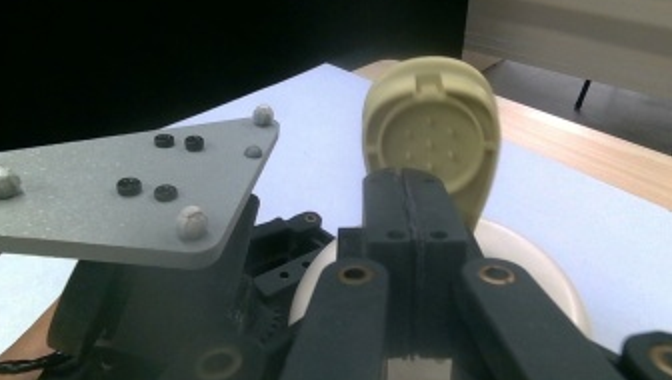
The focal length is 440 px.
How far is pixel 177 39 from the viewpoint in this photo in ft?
2.307

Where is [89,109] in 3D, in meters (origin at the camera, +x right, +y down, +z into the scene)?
(-0.368, -0.122, 0.663)

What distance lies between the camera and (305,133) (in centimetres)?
42.0

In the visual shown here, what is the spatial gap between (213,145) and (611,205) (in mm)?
285

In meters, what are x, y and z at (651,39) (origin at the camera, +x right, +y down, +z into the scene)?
(0.871, -0.418, 1.135)

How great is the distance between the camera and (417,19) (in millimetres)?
1086

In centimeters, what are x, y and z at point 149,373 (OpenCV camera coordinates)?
(-4.4, 4.3, 10.6)

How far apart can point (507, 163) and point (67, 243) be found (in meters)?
0.325

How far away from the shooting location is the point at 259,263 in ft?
0.546

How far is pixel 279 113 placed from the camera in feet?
1.510

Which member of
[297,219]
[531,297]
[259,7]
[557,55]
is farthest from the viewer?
[557,55]

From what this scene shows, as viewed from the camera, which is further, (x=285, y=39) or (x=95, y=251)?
(x=285, y=39)

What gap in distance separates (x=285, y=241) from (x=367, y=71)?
44.0 centimetres

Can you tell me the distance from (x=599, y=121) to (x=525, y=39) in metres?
0.420

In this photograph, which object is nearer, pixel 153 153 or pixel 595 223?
pixel 153 153

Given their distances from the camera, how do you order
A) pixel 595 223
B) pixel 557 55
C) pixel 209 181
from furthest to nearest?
pixel 557 55 → pixel 595 223 → pixel 209 181

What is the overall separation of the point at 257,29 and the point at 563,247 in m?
0.680

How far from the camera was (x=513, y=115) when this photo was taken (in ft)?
1.444

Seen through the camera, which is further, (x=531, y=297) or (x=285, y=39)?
(x=285, y=39)

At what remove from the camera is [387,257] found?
0.252 feet

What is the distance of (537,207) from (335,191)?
0.488 ft

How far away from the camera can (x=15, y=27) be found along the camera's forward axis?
572mm

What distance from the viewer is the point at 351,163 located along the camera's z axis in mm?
369
